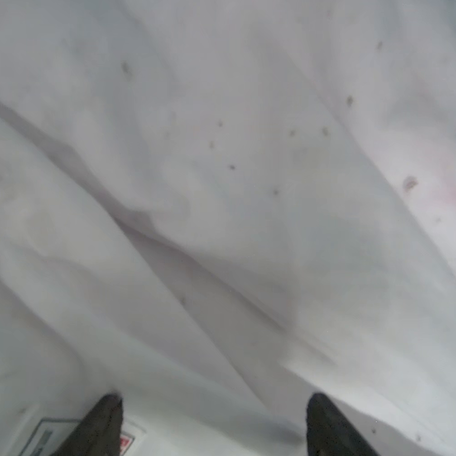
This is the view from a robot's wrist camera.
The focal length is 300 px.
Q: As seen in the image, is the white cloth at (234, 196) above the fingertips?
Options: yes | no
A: yes
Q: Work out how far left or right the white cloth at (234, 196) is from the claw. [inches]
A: 0.4 in right
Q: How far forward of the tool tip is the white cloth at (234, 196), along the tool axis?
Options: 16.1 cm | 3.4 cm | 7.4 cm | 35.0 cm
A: 3.4 cm
